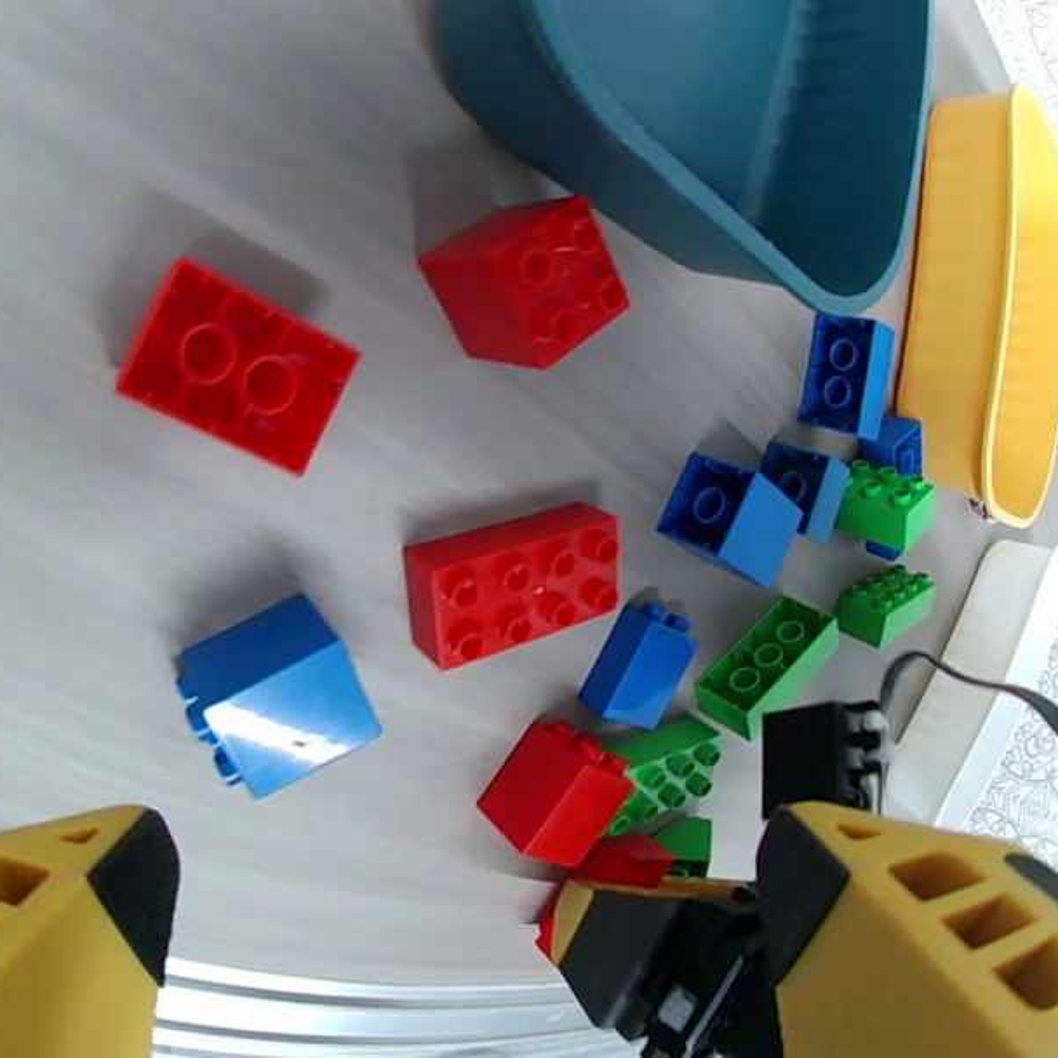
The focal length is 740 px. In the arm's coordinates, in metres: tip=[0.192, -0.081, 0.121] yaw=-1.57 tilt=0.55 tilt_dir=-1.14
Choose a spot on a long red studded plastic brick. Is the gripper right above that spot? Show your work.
Long red studded plastic brick: pixel (491, 589)
Going straight down, the gripper lands at: (231, 602)
Gap right in the picture: about 0.068 m
Gap up in the picture: about 0.000 m
Picture right, in the arm's axes = (cos(yaw), sin(yaw)) = (cos(-1.57), sin(-1.57)) = (0.001, -1.000)
Picture up, in the arm's axes = (-sin(yaw), cos(yaw)) = (1.000, 0.001)
Move = gap right * picture right + gap up * picture up = 0.068 * (0.001, -1.000) + 0.000 * (1.000, 0.001) = (0.000, -0.068) m
New position = tip + move = (0.192, -0.081) + (0.000, -0.068) = (0.192, -0.149) m
Length of the move = sqrt(0.000^2 + (-0.068)^2) = 0.068 m
Lined up (within 0.02 m)? 0.068 >= 0.02, so no
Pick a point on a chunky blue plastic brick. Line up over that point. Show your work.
Chunky blue plastic brick: pixel (279, 707)
Going straight down, the gripper lands at: (231, 602)
Gap right in the picture: about 0.002 m
Gap up in the picture: about -0.016 m
Picture right, in the arm's axes = (cos(yaw), sin(yaw)) = (cos(-1.57), sin(-1.57)) = (0.001, -1.000)
Picture up, in the arm's axes = (-sin(yaw), cos(yaw)) = (1.000, 0.001)
Move = gap right * picture right + gap up * picture up = 0.002 * (0.001, -1.000) + (-0.016) * (1.000, 0.001) = (-0.016, -0.002) m
New position = tip + move = (0.192, -0.081) + (-0.016, -0.002) = (0.176, -0.083) m
Length of the move = sqrt((-0.016)^2 + (-0.002)^2) = 0.016 m
Lined up already (within 0.02 m)? 0.016 < 0.02, so yes
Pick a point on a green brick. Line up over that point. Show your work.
Green brick: pixel (776, 658)
Going straight down, the gripper lands at: (231, 602)
Gap right in the picture: about 0.219 m
Gap up in the picture: about -0.061 m
Picture right, in the arm's axes = (cos(yaw), sin(yaw)) = (cos(-1.57), sin(-1.57)) = (0.001, -1.000)
Picture up, in the arm's axes = (-sin(yaw), cos(yaw)) = (1.000, 0.001)
Move = gap right * picture right + gap up * picture up = 0.219 * (0.001, -1.000) + (-0.061) * (1.000, 0.001) = (-0.061, -0.219) m
New position = tip + move = (0.192, -0.081) + (-0.061, -0.219) = (0.131, -0.300) m
Length of the move = sqrt((-0.061)^2 + (-0.219)^2) = 0.227 m
Lined up already (within 0.02 m)? 0.227 >= 0.02, so no
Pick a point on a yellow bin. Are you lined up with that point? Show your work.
Yellow bin: pixel (989, 336)
Going straight down, the gripper lands at: (231, 602)
Gap right in the picture: about 0.316 m
Gap up in the picture: about 0.089 m
Picture right, in the arm's axes = (cos(yaw), sin(yaw)) = (cos(-1.57), sin(-1.57)) = (0.001, -1.000)
Picture up, in the arm's axes = (-sin(yaw), cos(yaw)) = (1.000, 0.001)
Move = gap right * picture right + gap up * picture up = 0.316 * (0.001, -1.000) + 0.089 * (1.000, 0.001) = (0.089, -0.316) m
New position = tip + move = (0.192, -0.081) + (0.089, -0.316) = (0.281, -0.397) m
Length of the move = sqrt(0.089^2 + (-0.316)^2) = 0.328 m
Lined up (within 0.02 m)? 0.328 >= 0.02, so no
